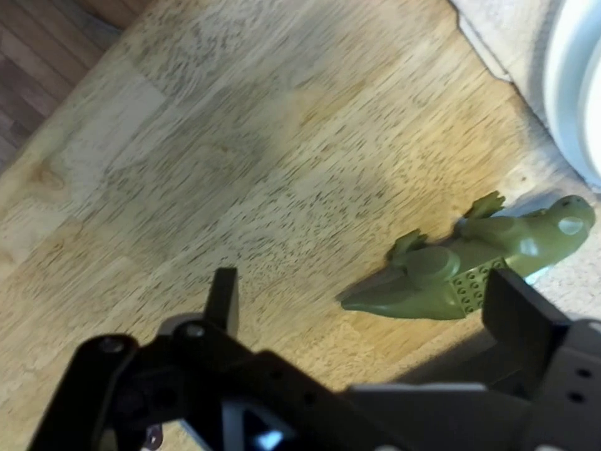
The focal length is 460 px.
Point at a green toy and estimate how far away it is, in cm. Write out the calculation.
Location: (525, 242)
Opposite edges: (367, 311), (581, 198)
Apparent span = √((581 - 367)² + (311 - 198)²) = 242 px
Real span ≈ 15.0 cm
Distance from the camera = focal length × real span / apparent span = 460 × 15.0 / 242 = 28.5 cm
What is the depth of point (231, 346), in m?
0.108
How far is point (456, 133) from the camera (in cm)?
28.4
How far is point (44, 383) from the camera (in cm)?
35.5
